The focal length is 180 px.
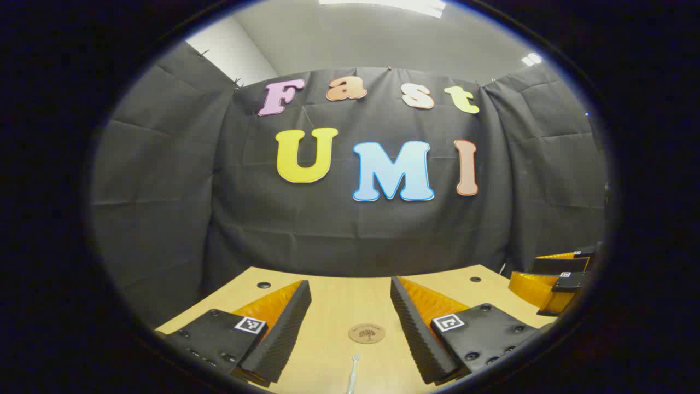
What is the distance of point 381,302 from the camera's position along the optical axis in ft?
1.788

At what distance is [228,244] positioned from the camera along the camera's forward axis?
0.881 meters

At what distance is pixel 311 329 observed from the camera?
0.383 metres

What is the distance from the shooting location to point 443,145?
2.738ft

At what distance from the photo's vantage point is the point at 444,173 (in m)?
0.836

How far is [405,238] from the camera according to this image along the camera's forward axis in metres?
0.848

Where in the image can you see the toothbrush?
(353, 375)

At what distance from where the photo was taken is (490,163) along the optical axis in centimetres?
80.7

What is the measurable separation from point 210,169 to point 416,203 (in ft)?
4.235

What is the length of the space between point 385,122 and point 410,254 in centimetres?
83.5

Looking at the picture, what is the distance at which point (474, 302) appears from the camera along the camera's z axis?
1.436ft

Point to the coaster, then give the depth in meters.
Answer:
(366,334), 0.369 meters

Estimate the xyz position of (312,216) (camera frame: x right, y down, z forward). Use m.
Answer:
(-0.192, 0.088, 0.885)

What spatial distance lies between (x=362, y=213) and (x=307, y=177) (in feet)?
1.188

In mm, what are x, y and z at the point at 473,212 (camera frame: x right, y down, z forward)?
(714, 70, 829)

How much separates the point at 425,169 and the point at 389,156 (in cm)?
21.0
